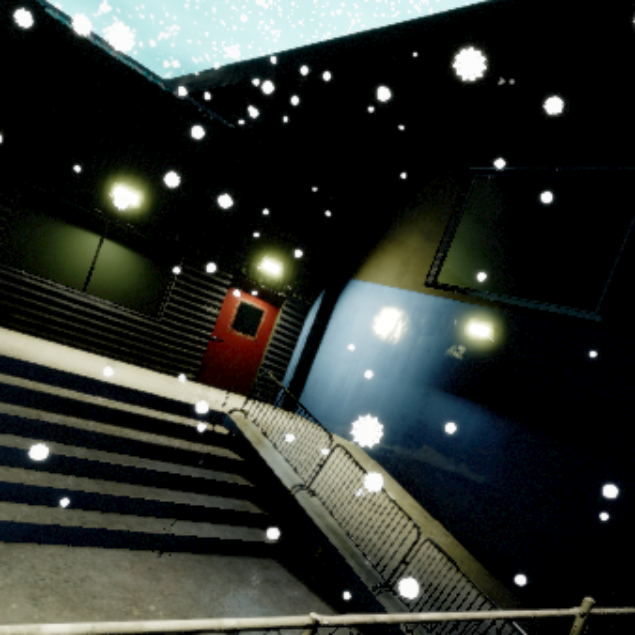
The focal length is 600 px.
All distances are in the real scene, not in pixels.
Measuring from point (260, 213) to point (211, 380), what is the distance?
3.78 metres

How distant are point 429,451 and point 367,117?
332 inches

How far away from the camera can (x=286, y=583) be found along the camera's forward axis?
7.64 meters

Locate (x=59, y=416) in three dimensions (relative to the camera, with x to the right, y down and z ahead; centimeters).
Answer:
(-350, 138, 820)

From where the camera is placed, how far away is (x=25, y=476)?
22.7 feet

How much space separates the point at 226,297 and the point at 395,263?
382 centimetres

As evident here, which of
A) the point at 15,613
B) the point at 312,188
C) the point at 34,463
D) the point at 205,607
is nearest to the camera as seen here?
the point at 15,613

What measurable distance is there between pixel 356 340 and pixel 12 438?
8022 millimetres

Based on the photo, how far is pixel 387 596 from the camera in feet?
23.3

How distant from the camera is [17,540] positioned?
622 centimetres

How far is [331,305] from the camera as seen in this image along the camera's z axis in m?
14.7

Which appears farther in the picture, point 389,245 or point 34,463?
point 389,245

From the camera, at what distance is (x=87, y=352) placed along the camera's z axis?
11620 mm

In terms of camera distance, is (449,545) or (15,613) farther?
(449,545)

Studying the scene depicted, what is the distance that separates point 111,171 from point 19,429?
5.54 m

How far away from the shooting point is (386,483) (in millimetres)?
11222

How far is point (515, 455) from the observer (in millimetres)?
9995

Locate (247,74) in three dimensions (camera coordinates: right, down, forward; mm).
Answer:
(-2096, -7230, 19724)

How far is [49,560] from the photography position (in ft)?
19.9

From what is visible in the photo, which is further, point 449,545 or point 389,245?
point 389,245

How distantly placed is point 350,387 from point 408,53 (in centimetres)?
756

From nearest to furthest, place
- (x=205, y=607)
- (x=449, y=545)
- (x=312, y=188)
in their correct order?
(x=205, y=607)
(x=449, y=545)
(x=312, y=188)

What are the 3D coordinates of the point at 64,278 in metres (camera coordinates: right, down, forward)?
(-4.56, -0.62, 11.32)
